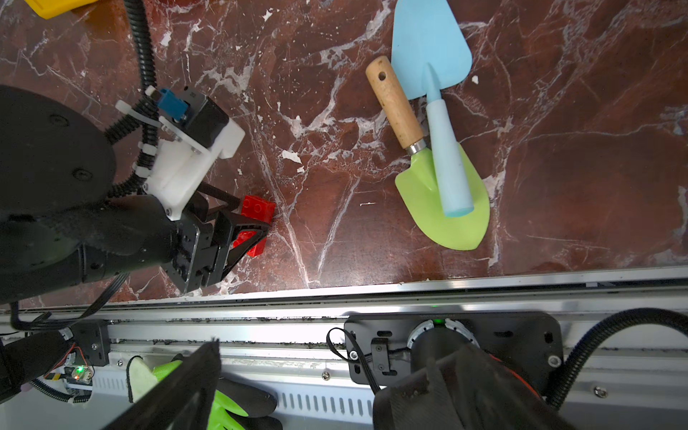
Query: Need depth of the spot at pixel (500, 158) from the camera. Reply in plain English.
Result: The z-distance from the camera to the spot at pixel (500, 158) is 23cm.
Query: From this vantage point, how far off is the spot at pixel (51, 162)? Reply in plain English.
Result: The spot at pixel (51, 162) sits 10cm from the camera.
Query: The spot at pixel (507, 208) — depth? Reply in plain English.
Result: Seen from the camera, the spot at pixel (507, 208) lies at a depth of 23cm.
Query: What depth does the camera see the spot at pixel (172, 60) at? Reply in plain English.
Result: The spot at pixel (172, 60) sits 33cm from the camera.
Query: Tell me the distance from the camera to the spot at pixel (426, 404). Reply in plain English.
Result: The range from the camera to the spot at pixel (426, 404) is 14cm.
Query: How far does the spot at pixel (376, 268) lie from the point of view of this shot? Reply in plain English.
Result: In camera coordinates, the spot at pixel (376, 268) has a depth of 27cm.
